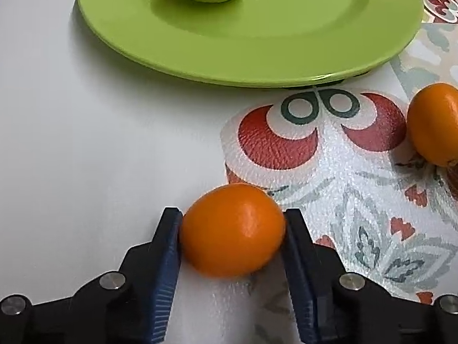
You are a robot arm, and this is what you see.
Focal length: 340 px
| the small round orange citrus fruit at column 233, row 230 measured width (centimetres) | 4 |
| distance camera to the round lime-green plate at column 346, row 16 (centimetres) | 18 |
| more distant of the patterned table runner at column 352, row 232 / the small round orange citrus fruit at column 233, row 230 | patterned table runner |
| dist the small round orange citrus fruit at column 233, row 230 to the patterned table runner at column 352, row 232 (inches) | 2 |
